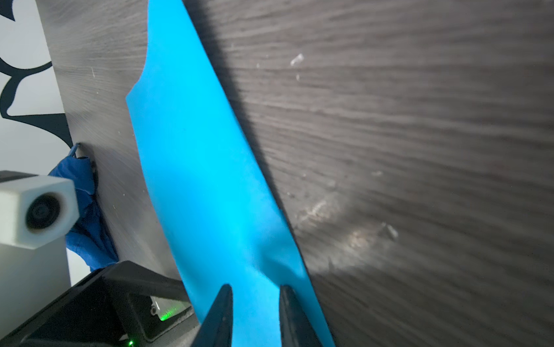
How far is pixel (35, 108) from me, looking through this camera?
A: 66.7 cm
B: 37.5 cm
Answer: B
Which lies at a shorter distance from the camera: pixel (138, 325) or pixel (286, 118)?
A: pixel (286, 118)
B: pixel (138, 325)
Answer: A
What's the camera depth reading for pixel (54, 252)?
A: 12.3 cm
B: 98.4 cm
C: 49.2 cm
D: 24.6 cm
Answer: A
